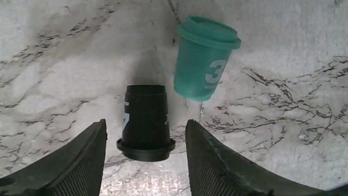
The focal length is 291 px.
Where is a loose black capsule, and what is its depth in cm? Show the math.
Pixel: (146, 122)
Edges: (145, 85), (145, 161)
Apparent size = 161 - 85 = 76 px
Actual size ~ 4.4 cm
Depth = focal length * actual size / apparent size = 291 * 4.4 / 76 = 16.8 cm
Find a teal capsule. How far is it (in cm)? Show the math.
Pixel: (204, 67)
Edges: (178, 46), (223, 71)
Apparent size = sqrt((223 - 178)**2 + (71 - 46)**2) = 51 px
Actual size ~ 2.9 cm
Depth = focal length * actual size / apparent size = 291 * 2.9 / 51 = 16.5 cm
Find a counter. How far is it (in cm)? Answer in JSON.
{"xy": [23, 26], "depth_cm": 18.2}
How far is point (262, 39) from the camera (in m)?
0.184
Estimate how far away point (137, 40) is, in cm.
18.4
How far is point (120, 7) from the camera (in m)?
0.179
